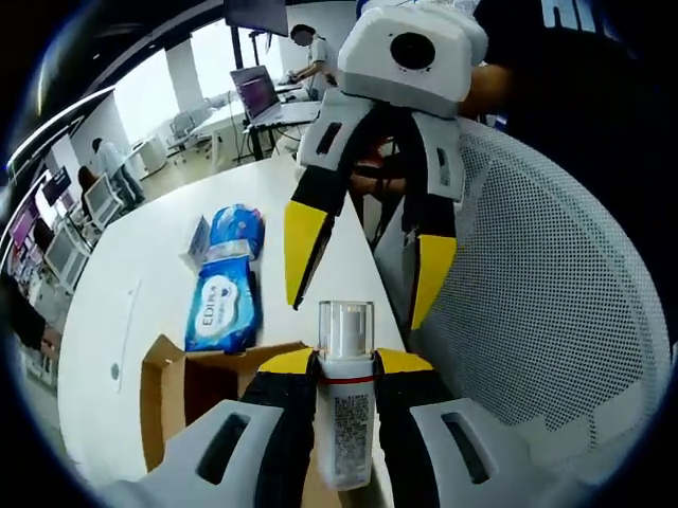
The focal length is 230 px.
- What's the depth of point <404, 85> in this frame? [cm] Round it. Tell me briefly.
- 9 cm from the camera.
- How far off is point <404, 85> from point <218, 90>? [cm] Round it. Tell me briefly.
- roughly 511 cm
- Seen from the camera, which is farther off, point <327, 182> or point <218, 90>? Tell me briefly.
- It would be point <218, 90>.
